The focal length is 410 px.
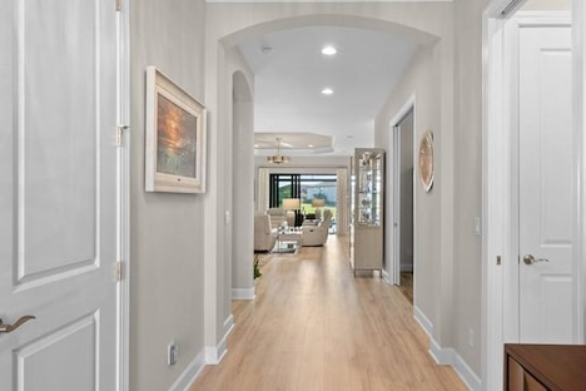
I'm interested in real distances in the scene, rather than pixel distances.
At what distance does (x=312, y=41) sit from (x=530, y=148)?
258cm

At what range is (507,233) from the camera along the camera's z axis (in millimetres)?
2340

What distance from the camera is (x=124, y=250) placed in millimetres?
1903

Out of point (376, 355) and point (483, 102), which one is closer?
point (483, 102)

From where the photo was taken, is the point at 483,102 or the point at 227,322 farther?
the point at 227,322

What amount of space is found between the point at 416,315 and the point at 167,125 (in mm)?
3207

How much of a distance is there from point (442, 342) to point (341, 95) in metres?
4.18

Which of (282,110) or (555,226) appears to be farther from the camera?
(282,110)

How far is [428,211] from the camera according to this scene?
3.74m

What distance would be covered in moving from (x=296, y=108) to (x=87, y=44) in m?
5.60

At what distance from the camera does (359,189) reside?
23.1 ft

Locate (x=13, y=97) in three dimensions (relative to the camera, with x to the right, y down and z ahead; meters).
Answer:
(-0.82, -0.29, 1.27)

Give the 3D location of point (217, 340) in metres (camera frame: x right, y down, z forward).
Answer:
(-0.58, 1.12, 3.18)

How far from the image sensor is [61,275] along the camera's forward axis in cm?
150

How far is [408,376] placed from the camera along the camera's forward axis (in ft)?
9.25

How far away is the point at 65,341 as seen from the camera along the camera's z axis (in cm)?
152

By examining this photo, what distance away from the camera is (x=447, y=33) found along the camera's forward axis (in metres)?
3.04

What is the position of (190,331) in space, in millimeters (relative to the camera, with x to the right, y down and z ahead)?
(-694, 936, 2848)

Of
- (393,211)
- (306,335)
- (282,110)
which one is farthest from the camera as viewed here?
(282,110)

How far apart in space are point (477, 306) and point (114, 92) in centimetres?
238

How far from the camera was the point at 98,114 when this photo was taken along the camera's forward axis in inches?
67.7

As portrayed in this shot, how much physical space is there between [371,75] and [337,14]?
2.30m

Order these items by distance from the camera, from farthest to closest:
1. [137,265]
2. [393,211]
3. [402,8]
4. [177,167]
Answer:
1. [393,211]
2. [402,8]
3. [177,167]
4. [137,265]
